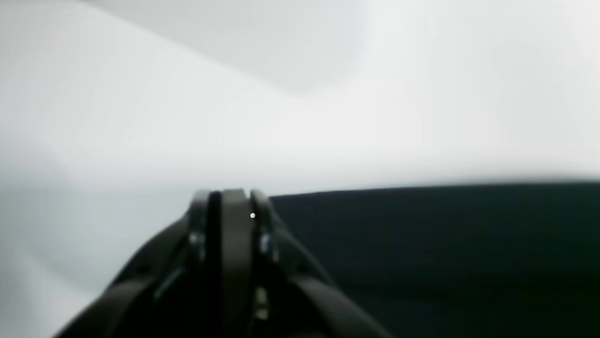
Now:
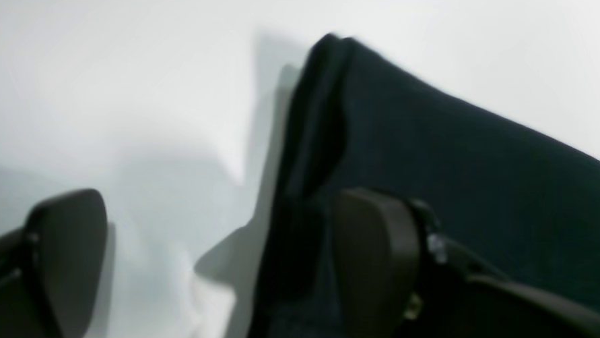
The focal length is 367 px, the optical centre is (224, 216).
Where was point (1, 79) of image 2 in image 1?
[60, 233]
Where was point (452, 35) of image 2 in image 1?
[404, 112]
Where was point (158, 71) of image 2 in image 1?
[167, 201]
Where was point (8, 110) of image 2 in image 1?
[68, 254]
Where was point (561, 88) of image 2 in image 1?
[519, 132]
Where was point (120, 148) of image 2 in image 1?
hidden
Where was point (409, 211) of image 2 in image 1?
moved
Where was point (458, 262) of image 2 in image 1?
on the gripper
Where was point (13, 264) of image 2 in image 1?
on the gripper
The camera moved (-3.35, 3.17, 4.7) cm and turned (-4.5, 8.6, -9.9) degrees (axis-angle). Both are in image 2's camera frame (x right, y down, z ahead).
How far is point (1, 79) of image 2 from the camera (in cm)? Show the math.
Same point in image 1: (60, 233)
Lens distortion: small
Corrected for the turn = (60, 233) rotated by (4.5, -8.6, 9.9) degrees = (-10, 168)
Parallax in y = 168 − 79 = 89 px
Pixels from centre = 168 − 216 = -48 px
Depth = (focal length × move down − pixels from centre × move ahead) ÷ parallax = (367 × 3.17 − (-48) × 4.7) ÷ 89 = (1163.39 − (-225.6)) ÷ 89 = 1388.99 ÷ 89 = 15.6 cm
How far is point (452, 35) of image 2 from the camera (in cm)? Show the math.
Same point in image 1: (404, 112)
Lens distortion: small
Corrected for the turn = (404, 112) rotated by (4.5, -8.6, 9.9) degrees = (360, 115)
Parallax in x = 360 − 452 = -92 px
Pixels from centre = 360 − 224 = 136 px
Depth = (focal length × move right − pixels from centre × move ahead) ÷ parallax = (367 × (-3.35) − 136 × 4.7) ÷ (-92) = (-1229.45 − 639.2) ÷ (-92) = -1868.65 ÷ (-92) = 20.3 cm
